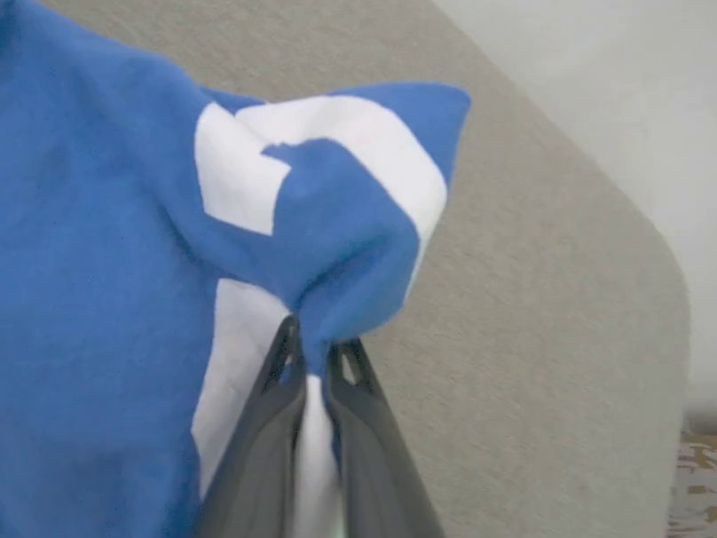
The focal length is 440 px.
**Question:** Is the spot at (602, 413) more remote from the camera than the spot at (505, 23)?
**Answer:** nope

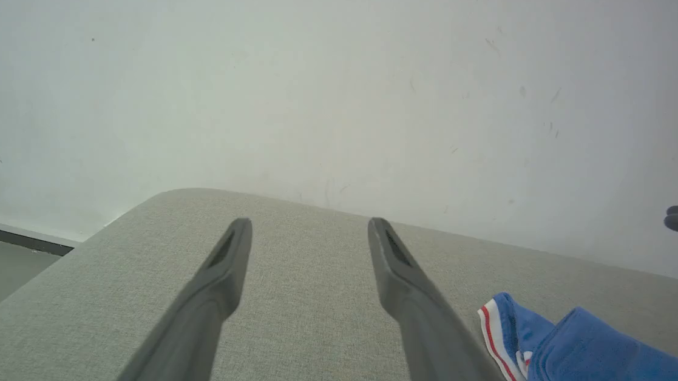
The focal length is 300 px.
**Question:** Is the spot at (329, 192) more remote from the camera than the spot at (22, 315)?
**Answer:** yep

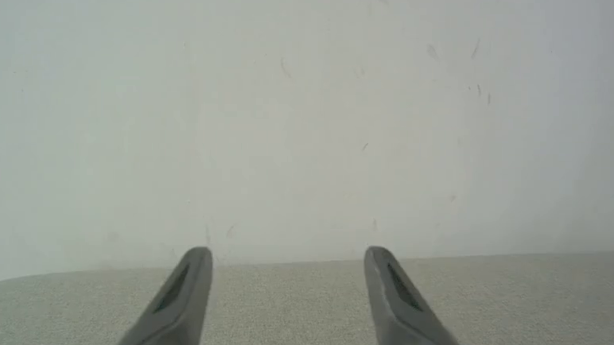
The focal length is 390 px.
**Question:** Is the spot at (491, 96) more remote from the camera than the spot at (485, 325)?
**Answer:** yep

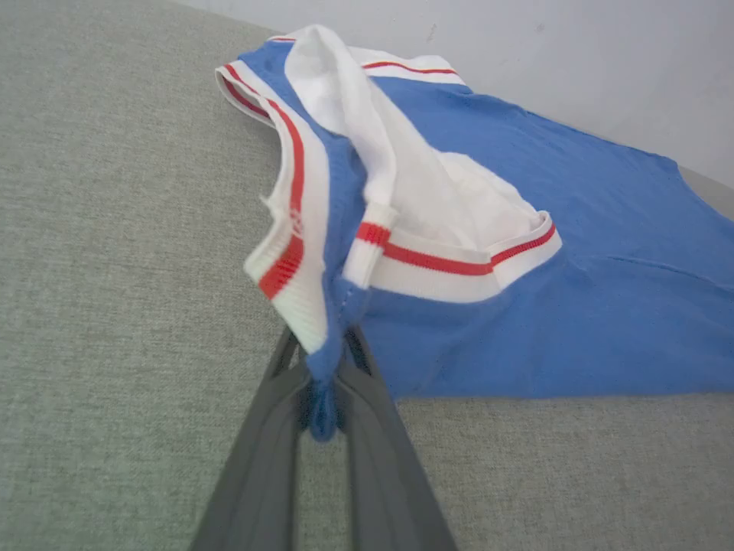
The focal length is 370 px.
**Question:** Is the spot at (26, 265) more remote from the camera than the spot at (715, 118)?
**Answer:** nope

